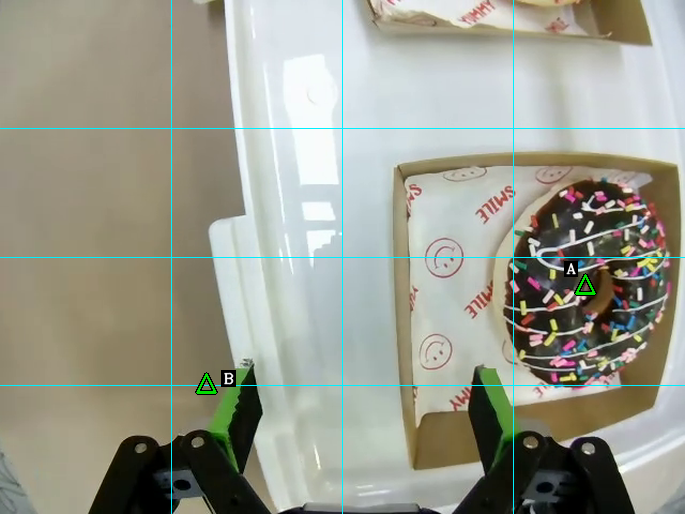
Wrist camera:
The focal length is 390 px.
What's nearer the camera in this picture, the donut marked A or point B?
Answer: donut marked A
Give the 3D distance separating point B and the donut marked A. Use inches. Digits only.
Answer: 7.3
